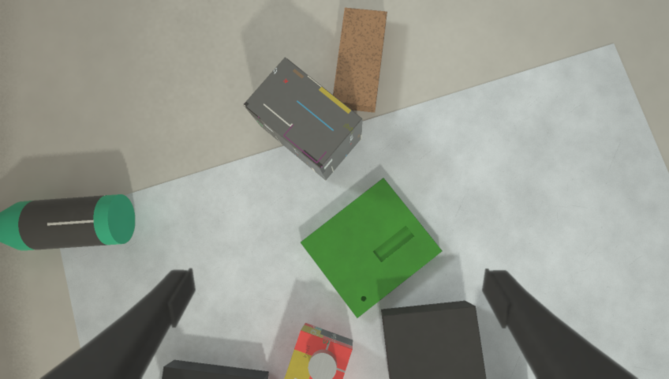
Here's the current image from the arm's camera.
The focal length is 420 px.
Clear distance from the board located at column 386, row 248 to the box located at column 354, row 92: 7.8 centimetres
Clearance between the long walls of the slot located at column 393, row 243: 1.5 centimetres
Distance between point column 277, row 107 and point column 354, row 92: 10.1 centimetres
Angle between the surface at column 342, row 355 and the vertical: 90 degrees
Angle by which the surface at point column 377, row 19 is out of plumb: 90 degrees
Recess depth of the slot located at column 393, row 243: 0.4 centimetres
